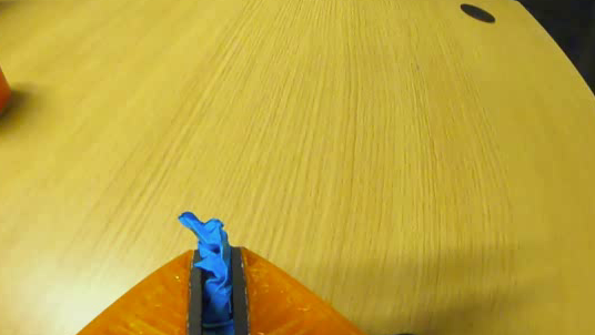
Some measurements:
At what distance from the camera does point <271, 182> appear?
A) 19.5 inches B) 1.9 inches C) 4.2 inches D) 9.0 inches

D

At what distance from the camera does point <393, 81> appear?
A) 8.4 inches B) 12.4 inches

B

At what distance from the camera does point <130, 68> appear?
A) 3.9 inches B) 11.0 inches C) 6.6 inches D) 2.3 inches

B

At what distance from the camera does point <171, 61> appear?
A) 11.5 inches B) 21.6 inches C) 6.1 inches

A

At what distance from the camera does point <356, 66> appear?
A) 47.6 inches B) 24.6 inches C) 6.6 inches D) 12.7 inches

D

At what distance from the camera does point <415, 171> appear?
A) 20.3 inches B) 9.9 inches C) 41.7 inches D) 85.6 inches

B

